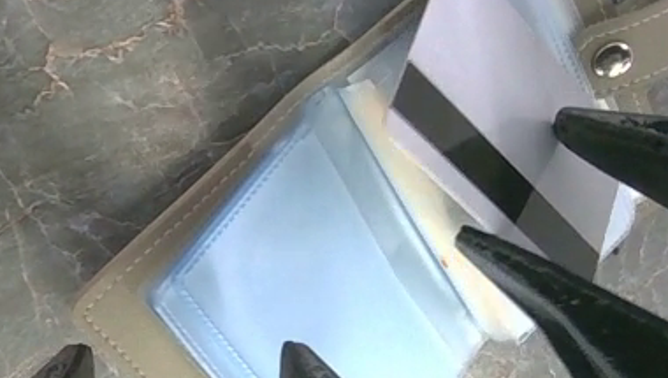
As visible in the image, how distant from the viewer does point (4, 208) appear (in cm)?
16.4

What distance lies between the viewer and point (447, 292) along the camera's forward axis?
22.0cm

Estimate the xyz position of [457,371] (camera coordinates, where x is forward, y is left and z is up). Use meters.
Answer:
(0.231, -0.036, -0.055)

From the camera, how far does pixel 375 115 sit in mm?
192

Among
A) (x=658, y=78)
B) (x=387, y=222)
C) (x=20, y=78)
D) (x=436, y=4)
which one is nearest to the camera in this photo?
(x=20, y=78)

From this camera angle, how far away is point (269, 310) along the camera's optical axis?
0.585 feet

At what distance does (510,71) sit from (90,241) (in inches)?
4.30

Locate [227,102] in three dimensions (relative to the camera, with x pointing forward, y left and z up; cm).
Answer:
(18.2, 2.6, 2.0)

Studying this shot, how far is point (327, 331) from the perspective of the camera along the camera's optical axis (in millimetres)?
192

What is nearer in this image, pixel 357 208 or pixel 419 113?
pixel 419 113

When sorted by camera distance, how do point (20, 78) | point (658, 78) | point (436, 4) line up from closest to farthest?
point (20, 78) → point (436, 4) → point (658, 78)

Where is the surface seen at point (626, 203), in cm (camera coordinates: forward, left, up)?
(23.3, -8.1, -0.5)

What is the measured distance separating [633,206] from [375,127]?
0.091m

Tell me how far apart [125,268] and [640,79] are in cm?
14.9

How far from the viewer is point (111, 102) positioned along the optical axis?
17.0cm

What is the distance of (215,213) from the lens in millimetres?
167

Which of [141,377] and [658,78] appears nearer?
[141,377]

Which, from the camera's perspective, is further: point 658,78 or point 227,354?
point 658,78

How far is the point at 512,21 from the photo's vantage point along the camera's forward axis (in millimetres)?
199

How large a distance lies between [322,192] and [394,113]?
0.029 metres

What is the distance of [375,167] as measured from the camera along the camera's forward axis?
19.6 centimetres

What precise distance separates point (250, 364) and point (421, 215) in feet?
0.205

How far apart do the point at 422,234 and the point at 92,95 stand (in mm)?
94
